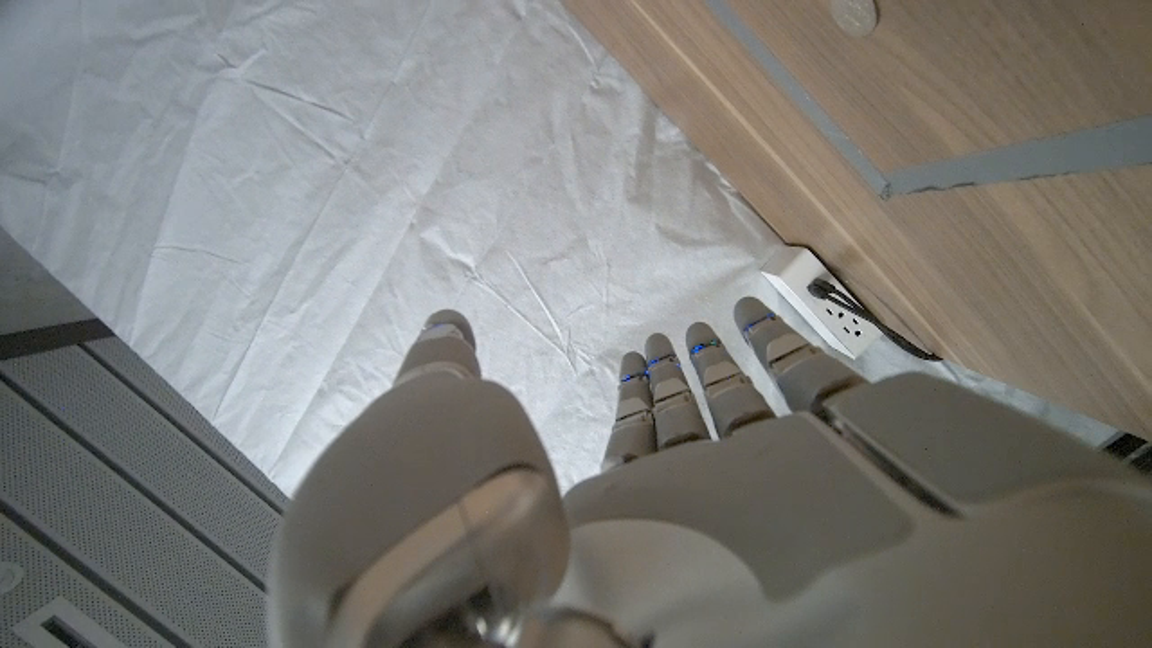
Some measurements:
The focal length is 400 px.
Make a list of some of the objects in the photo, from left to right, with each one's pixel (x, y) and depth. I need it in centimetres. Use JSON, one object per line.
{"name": "gray perforated metal panel", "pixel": [110, 351], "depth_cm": 133.4}
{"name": "gray perforated metal panel", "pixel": [123, 429], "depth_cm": 121.4}
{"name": "white plastic sheet", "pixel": [269, 202], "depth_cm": 58.7}
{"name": "white power strip", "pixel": [791, 270], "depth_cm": 48.2}
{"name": "wooden cabinet", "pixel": [1043, 287], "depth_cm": 22.1}

